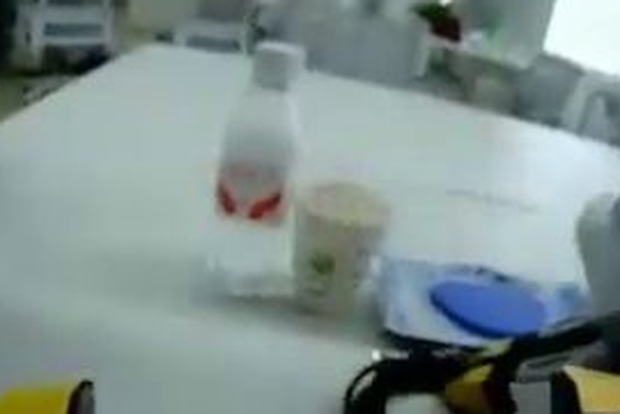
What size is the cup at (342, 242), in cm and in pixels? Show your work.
Actual size ≈ 9.8 cm
Opposite edges: (342, 182), (342, 313)
Apparent size = 313 - 182 = 131 px
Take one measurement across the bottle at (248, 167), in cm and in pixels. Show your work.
Actual size ≈ 4.9 cm
Opposite edges: (218, 165), (294, 171)
Apparent size = √((294 - 218)² + (171 - 165)²) = 76 px
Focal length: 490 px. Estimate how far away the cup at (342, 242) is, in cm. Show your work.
Depth = focal length · actual size / apparent size = 490 · 9.8 / 131 = 36.7 cm
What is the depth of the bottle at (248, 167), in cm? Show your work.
Depth = focal length · actual size / apparent size = 490 · 4.9 / 76 = 31.6 cm
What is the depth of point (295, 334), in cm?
32.3
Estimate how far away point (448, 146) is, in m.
0.841
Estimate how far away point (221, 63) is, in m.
1.074
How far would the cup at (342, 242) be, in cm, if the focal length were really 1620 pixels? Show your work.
Depth = focal length · actual size / apparent size = 1620 · 9.8 / 131 = 121.2 cm
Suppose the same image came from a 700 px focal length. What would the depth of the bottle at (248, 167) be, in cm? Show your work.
Depth = focal length · actual size / apparent size = 700 · 4.9 / 76 = 45.1 cm
